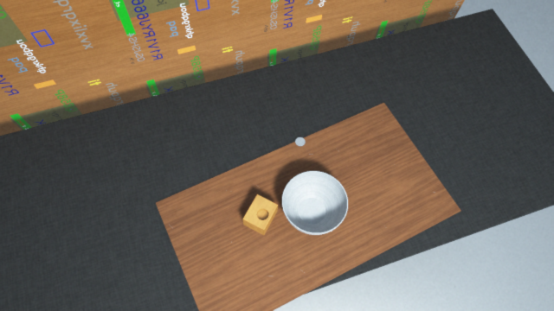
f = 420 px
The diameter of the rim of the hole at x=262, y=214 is 0.026 m.
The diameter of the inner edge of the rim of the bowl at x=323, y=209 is 0.137 m.
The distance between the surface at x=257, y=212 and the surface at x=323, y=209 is 0.153 m.
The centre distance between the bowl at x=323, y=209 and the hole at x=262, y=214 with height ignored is 0.113 m.
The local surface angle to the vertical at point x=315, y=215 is 90 degrees.
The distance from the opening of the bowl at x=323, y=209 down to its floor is 0.064 m.
